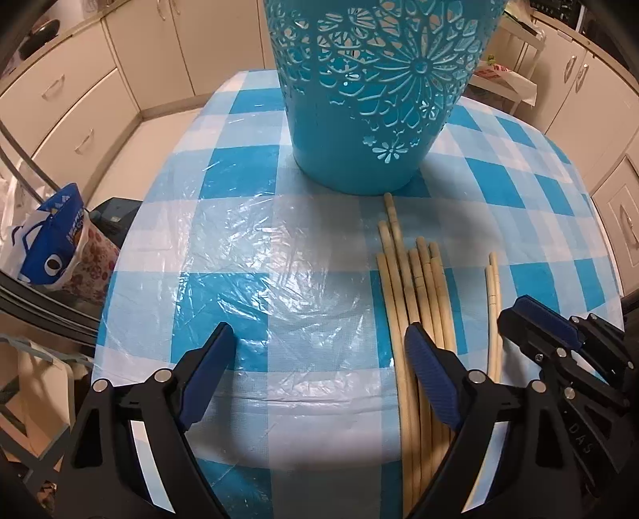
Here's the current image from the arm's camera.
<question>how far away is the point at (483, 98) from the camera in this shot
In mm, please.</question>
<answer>Depth: 675 mm.</answer>
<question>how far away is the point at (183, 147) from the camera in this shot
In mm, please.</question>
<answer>Depth: 191 mm.</answer>
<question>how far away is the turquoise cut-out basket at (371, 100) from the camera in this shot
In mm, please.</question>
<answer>Depth: 97 mm.</answer>
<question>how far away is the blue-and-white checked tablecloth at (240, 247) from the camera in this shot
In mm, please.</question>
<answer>Depth: 149 mm.</answer>
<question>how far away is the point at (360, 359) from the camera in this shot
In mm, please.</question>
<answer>Depth: 122 mm.</answer>
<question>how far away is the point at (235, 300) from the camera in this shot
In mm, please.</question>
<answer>Depth: 134 mm.</answer>
